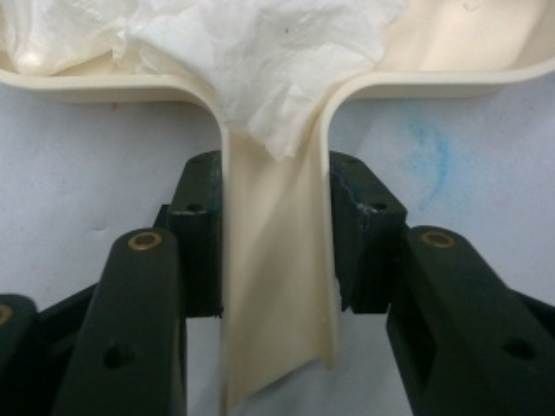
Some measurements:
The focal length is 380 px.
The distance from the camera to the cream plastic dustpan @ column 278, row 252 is 0.10 meters.
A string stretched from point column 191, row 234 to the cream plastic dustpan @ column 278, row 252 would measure 0.03 meters.
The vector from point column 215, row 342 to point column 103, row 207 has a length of 0.05 meters.
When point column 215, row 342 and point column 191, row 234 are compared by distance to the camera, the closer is point column 191, row 234.
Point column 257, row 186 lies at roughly 0.10 meters from the camera.
